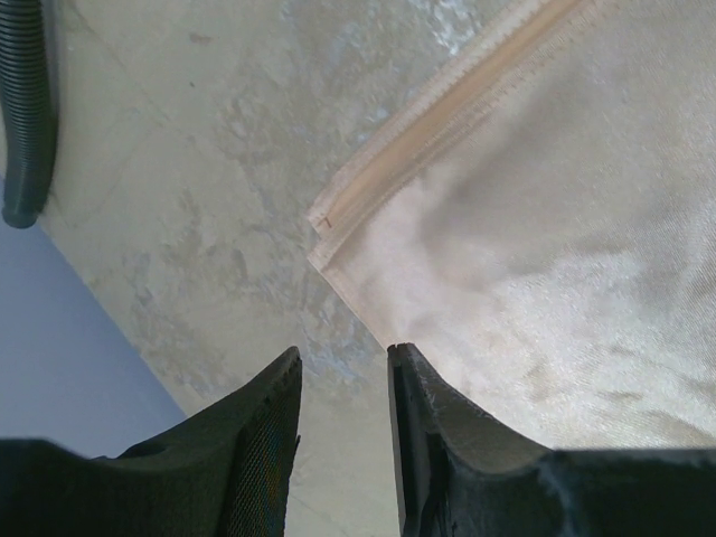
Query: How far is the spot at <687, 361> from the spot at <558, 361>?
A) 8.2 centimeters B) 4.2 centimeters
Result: B)
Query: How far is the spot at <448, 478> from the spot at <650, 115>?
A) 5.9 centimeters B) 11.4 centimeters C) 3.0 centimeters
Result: B)
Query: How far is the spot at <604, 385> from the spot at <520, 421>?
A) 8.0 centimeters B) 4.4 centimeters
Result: B)
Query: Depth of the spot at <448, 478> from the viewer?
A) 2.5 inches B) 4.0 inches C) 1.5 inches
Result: A)
